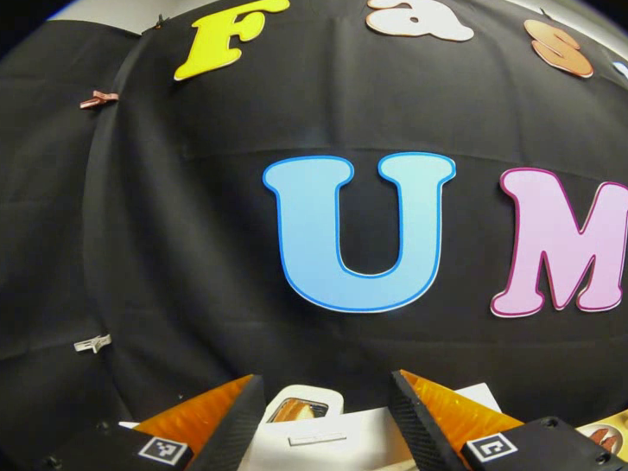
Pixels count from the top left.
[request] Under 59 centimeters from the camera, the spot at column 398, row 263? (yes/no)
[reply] Yes.
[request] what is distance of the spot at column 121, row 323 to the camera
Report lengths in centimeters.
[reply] 53.9 centimeters or so.
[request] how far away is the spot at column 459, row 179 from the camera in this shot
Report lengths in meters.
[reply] About 0.399 meters.
